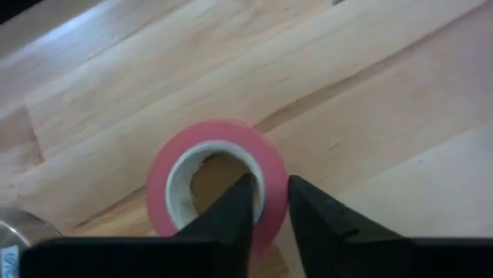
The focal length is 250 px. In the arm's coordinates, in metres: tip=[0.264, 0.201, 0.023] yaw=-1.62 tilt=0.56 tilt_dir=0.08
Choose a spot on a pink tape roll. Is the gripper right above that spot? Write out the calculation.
Pink tape roll: at (217, 177)
Going straight down, the gripper lands at: (271, 184)
Gap right in the image ≈ -0.028 m
Gap up in the image ≈ 0.004 m
Image right, in the arm's axes = (cos(yaw), sin(yaw)) = (cos(-1.62), sin(-1.62)) = (-0.049, -0.999)
Image up, in the arm's axes = (-sin(yaw), cos(yaw)) = (0.999, -0.049)
Move = gap right × image right + gap up × image up = -0.028 × (-0.049, -0.999) + 0.004 × (0.999, -0.049) = (0.005, 0.028) m
Target = tip + move = (0.264, 0.201) + (0.005, 0.028) = (0.269, 0.229) m
Length of the move = √(0.005² + 0.028²) = 0.028 m
Lined up (within 0.02 m)? 0.028 ≥ 0.02, so no
